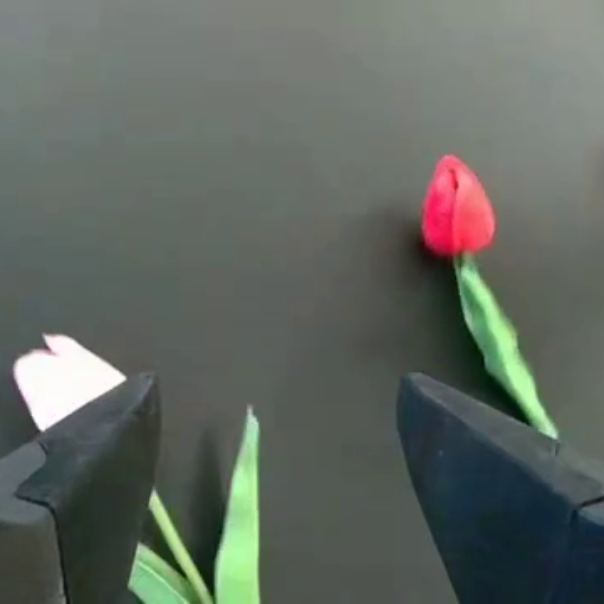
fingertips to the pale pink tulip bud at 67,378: 4 inches
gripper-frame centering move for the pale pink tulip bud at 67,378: left by 3 inches and down by 1 inch
